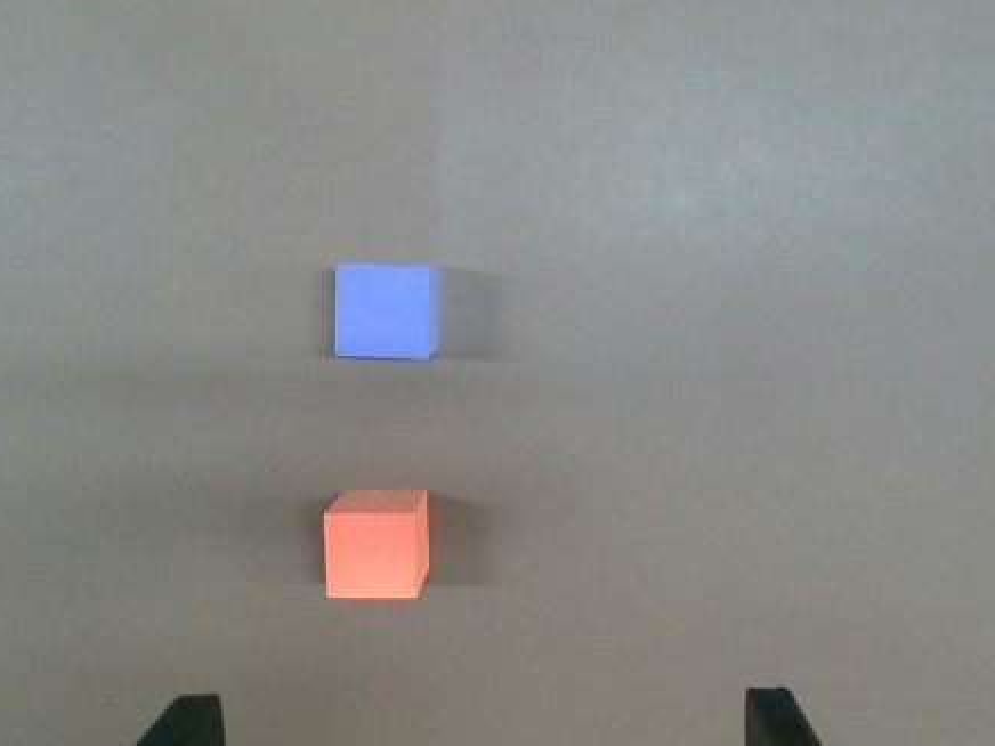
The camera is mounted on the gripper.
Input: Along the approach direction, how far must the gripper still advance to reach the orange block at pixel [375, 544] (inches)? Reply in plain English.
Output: Looking down the gripper's axis, the fingertips are behind the orange block at pixel [375, 544] by 16.6 in.
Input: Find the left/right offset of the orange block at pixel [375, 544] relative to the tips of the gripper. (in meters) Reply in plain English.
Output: The left/right gap between the gripper fingers and the orange block at pixel [375, 544] measures 0.099 m to the left.
